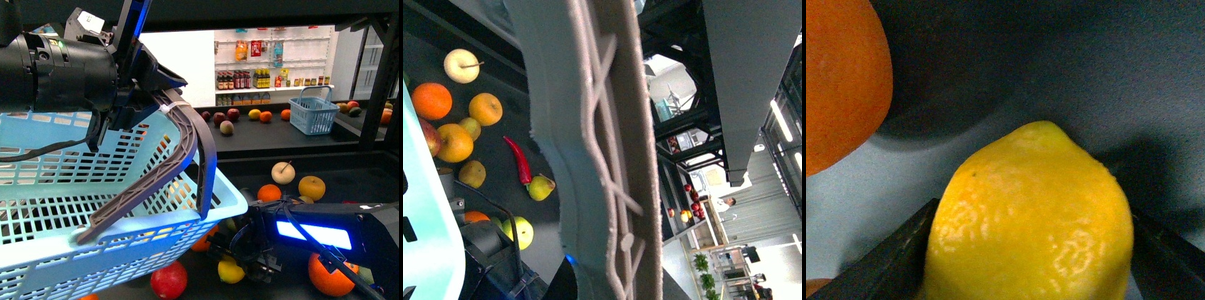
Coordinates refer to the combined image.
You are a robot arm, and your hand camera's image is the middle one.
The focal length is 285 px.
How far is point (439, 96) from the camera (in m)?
0.57
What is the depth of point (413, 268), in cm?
22.9
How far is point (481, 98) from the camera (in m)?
0.69
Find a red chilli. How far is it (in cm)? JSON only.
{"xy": [520, 160], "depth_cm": 79.9}
